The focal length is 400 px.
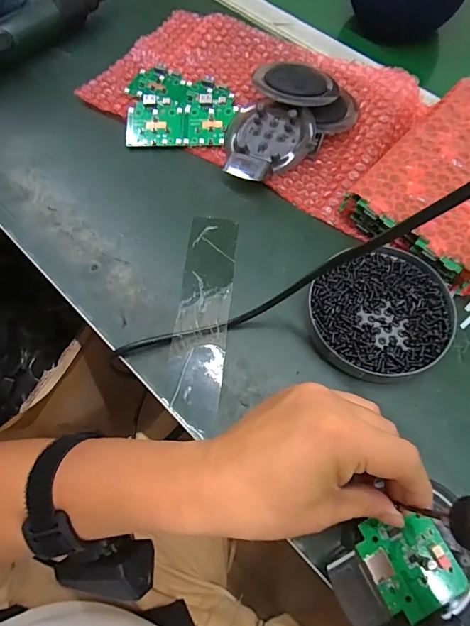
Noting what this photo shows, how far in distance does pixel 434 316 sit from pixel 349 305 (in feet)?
0.218

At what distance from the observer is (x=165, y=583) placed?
1.293ft

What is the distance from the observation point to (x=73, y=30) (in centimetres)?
49.1

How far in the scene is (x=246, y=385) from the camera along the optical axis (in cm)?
31.9

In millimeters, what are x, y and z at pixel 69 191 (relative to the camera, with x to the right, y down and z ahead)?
(-164, -120, 402)

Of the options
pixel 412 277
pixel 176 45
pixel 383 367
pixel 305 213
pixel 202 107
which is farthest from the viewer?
pixel 176 45

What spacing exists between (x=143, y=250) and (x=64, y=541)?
23.6 centimetres

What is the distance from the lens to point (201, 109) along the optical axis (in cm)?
42.6

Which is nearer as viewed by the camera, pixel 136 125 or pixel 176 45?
pixel 136 125

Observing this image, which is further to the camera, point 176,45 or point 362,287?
point 176,45

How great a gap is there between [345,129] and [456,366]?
26.2cm

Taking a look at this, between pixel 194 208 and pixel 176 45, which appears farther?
pixel 176 45

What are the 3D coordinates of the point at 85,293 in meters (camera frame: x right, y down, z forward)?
(-0.131, -0.017, 0.354)

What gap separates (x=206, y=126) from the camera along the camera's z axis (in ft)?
1.382

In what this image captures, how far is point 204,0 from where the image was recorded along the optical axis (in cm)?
53.4

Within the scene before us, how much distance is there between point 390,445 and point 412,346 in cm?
12.9

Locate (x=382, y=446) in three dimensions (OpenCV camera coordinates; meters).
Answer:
(0.074, 0.067, 0.205)

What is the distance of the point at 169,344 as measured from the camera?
33.1 cm

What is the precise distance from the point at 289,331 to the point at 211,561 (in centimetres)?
27.6

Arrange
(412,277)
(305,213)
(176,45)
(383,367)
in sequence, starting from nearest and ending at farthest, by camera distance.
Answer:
(383,367) → (412,277) → (305,213) → (176,45)

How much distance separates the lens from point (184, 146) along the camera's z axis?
42.0 centimetres

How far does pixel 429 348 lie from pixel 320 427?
6.05 inches

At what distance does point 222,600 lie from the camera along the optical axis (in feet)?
1.355
